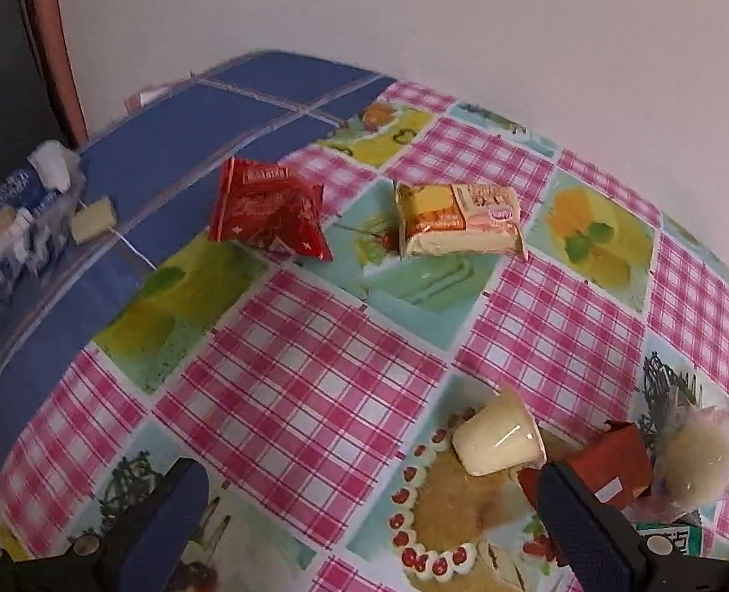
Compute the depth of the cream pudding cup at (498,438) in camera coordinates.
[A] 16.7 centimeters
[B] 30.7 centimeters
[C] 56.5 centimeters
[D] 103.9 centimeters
A
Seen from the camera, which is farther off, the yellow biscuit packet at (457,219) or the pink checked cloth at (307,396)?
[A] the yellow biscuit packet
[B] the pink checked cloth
A
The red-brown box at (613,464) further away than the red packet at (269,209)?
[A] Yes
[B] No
B
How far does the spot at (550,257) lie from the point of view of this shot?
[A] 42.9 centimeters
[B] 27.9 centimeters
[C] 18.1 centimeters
B
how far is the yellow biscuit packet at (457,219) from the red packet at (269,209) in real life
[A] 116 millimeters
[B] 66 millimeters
A
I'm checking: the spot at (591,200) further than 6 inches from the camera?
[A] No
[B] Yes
B
